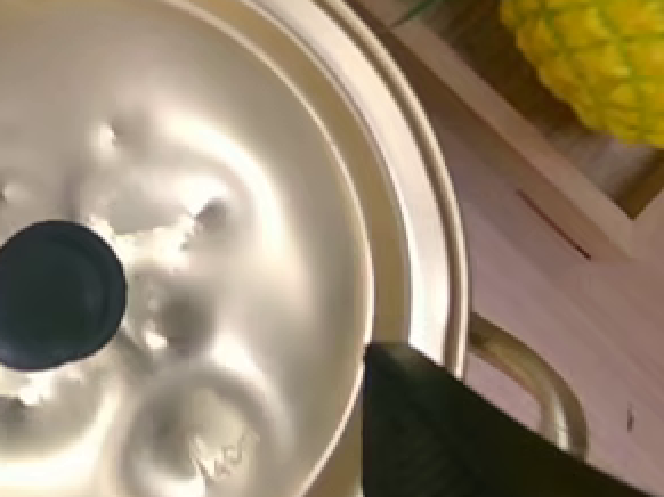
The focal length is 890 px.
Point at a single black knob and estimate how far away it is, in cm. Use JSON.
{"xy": [51, 297], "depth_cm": 15.2}
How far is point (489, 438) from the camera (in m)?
0.085
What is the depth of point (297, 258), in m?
0.184
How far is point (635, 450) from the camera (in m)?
0.258
